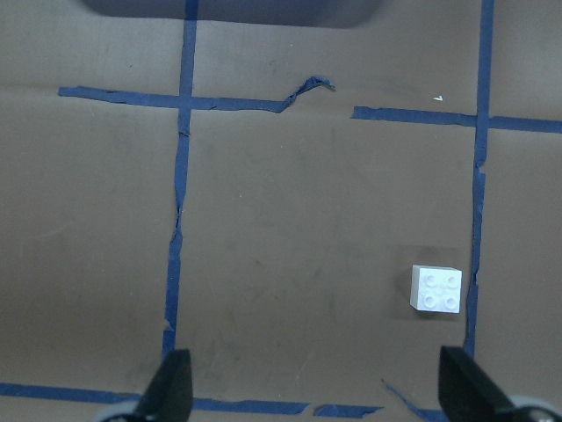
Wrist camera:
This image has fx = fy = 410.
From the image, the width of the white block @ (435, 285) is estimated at 4 centimetres.
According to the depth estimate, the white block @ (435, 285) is 30 centimetres from the camera.
